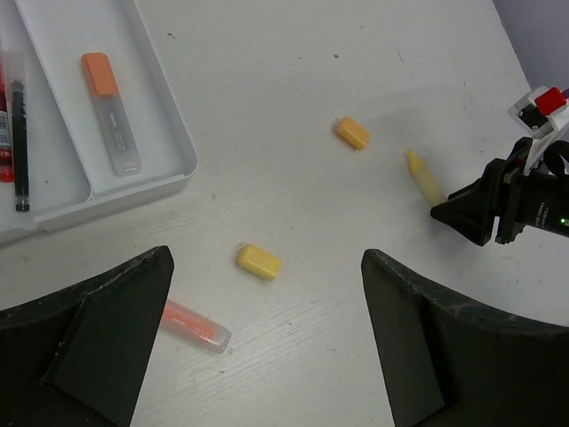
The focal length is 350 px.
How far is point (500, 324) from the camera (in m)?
0.067
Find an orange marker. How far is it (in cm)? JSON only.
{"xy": [103, 88], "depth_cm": 31.3}
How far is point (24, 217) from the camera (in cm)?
28.1
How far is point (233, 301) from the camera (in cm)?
33.9
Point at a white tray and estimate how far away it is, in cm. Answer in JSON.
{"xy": [76, 187], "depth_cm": 30.1}
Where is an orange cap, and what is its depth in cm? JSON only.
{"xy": [95, 62], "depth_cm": 31.3}
